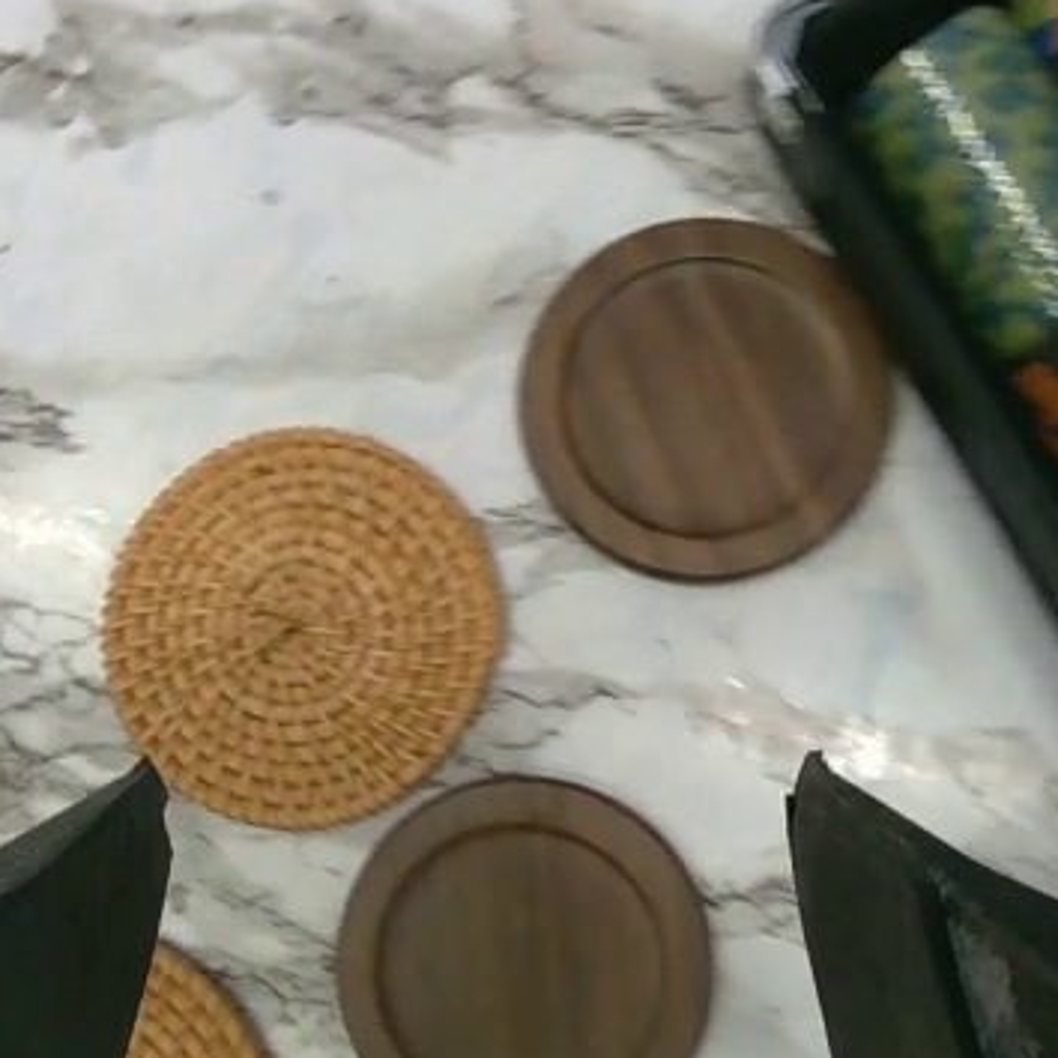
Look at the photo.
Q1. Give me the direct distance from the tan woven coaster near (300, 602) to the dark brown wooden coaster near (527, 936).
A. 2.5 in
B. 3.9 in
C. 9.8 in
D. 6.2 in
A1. B

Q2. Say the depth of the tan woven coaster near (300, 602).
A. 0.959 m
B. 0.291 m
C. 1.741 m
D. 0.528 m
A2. B

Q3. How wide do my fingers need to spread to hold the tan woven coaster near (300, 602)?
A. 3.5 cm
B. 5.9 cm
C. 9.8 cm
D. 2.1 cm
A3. C

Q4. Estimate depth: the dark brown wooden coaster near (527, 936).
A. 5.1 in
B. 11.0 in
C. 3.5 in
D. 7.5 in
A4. B

